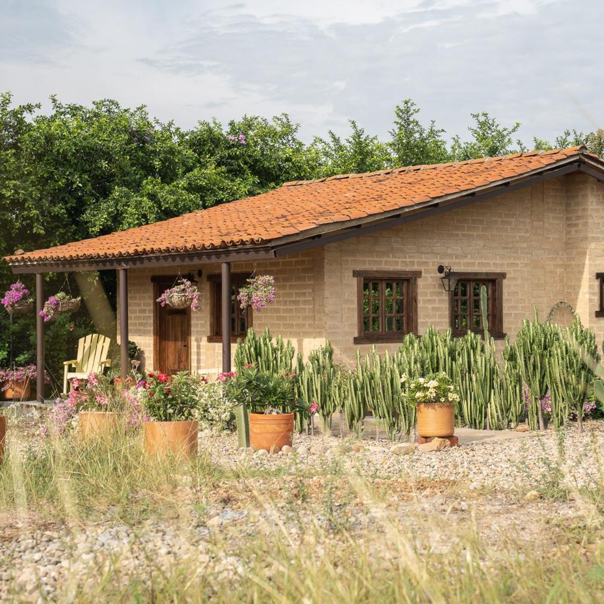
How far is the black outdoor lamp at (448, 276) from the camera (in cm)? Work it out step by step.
Endpoints: (442, 265), (452, 291)
Actual size: about 40.4 cm
Size in the image = sqrt((452 - 442)^2 + (291 - 265)^2) = 28 px
Focal length: about 920 px
Distance = focal length * actual size / size in the image = 920 * 40.4 / 28 = 1327.4 cm
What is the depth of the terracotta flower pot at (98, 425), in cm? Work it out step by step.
Endpoints: (77, 423), (119, 423)
Actual size: about 37.9 cm
Size in the image = 119 - 77 = 42 px
Distance = focal length * actual size / size in the image = 920 * 37.9 / 42 = 830.2 cm
